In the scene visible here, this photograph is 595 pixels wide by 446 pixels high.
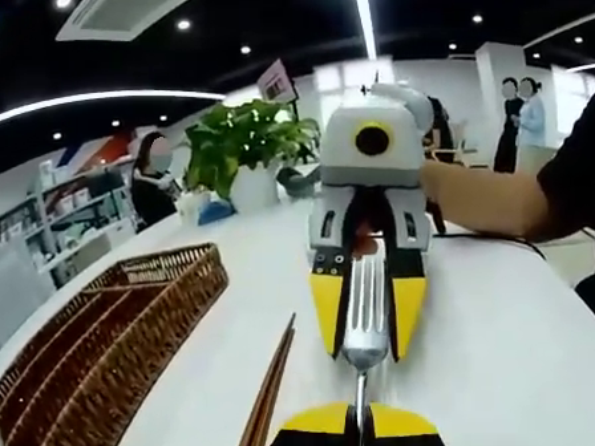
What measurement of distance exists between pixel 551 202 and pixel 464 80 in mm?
5025

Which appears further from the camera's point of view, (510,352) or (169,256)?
(169,256)

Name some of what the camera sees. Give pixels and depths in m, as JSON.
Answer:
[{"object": "potted plant", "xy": [246, 142], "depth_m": 0.661}, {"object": "white table", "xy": [531, 374], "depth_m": 0.104}, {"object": "silver fork", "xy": [365, 321], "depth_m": 0.134}]

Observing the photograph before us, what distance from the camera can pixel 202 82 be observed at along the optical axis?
4.515m

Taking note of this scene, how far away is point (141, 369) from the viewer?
0.601ft

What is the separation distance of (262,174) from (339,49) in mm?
4437

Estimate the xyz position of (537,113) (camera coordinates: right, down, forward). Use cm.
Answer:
(241.2, -133.9, 201.4)

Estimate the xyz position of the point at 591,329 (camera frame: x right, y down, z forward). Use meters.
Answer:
(0.210, 0.070, 0.105)

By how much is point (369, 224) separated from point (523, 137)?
317.9 cm

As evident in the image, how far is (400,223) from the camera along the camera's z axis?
180 mm

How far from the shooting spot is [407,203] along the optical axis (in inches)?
7.59

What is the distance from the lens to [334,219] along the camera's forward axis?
0.194 metres

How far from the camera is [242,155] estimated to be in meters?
0.679

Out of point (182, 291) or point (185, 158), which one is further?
point (185, 158)

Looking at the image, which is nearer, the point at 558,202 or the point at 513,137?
the point at 558,202

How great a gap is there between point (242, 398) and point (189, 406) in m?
0.045

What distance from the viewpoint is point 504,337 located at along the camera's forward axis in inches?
5.55

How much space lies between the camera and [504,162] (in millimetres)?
2521
